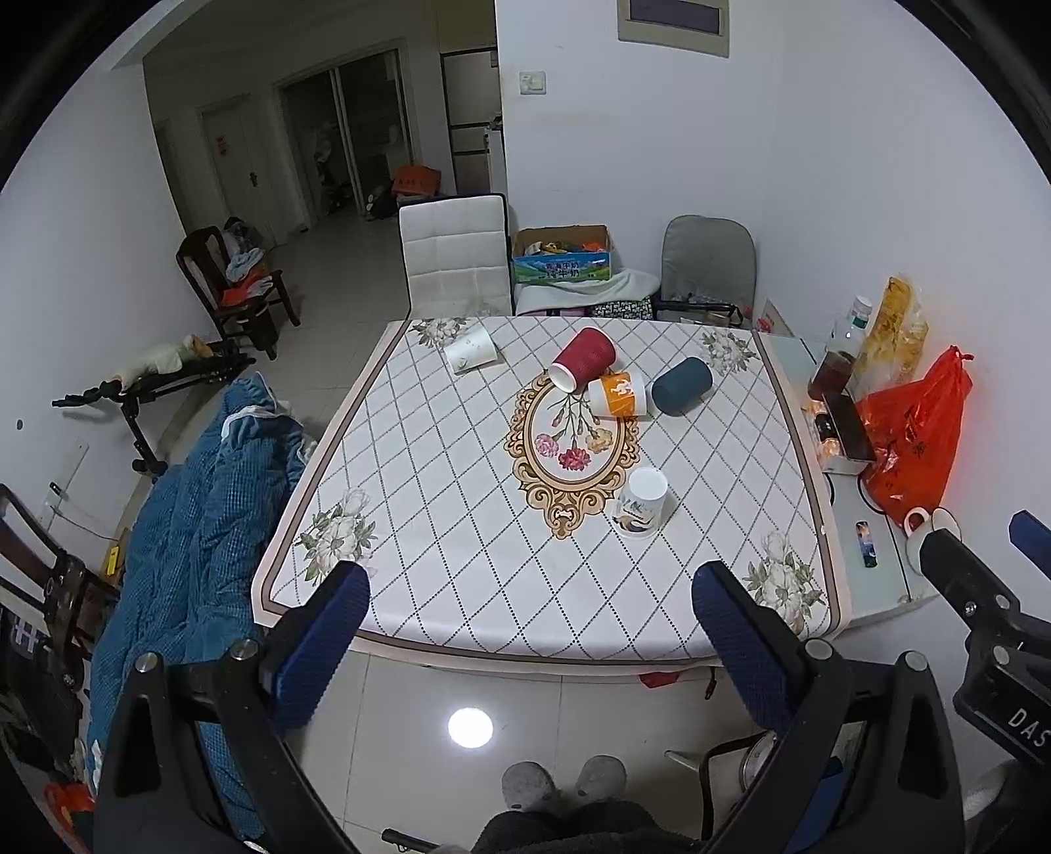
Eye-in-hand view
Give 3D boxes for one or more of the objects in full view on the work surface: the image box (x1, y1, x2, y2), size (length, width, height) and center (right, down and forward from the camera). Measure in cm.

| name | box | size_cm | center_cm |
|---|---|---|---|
| white paper cup | [587, 369, 648, 418] | [9.4, 5.2, 7.8] | [15.1, -4.3, 65.9] |

